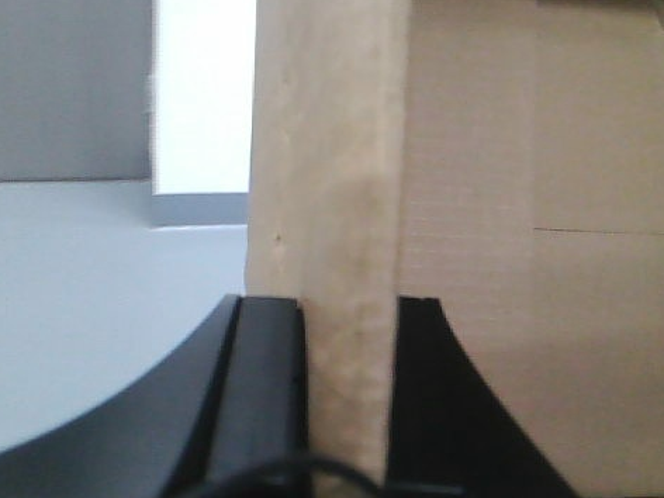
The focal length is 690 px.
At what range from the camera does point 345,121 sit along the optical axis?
0.09 meters

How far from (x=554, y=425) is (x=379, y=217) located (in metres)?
0.31

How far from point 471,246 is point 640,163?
0.349ft

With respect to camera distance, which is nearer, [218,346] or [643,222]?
[218,346]

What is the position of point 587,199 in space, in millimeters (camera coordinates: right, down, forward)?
(132, -26, 366)

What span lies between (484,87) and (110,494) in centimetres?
31.6

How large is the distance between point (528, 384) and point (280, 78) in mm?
255

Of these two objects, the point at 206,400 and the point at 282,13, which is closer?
the point at 206,400

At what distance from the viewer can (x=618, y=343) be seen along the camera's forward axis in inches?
14.58

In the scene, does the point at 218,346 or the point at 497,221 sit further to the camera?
the point at 497,221

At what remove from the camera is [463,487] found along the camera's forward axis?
0.07 m

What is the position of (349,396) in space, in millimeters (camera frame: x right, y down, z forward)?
(2, 16, 79)

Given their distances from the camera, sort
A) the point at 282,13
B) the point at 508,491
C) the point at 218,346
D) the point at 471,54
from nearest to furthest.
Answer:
the point at 508,491
the point at 218,346
the point at 282,13
the point at 471,54

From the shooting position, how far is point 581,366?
1.197 ft

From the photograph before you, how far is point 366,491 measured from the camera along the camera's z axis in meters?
0.07

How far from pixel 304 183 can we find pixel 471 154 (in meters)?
0.24

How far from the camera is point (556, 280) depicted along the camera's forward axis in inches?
14.23

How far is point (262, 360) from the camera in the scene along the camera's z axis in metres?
0.09

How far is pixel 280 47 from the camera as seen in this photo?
0.16 m

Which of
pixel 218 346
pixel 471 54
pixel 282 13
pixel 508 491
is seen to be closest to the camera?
pixel 508 491

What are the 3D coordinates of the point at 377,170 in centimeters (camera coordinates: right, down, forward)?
(0.5, -0.9, 8.2)

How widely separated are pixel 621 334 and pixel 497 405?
317 millimetres

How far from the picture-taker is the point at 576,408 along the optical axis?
363 millimetres
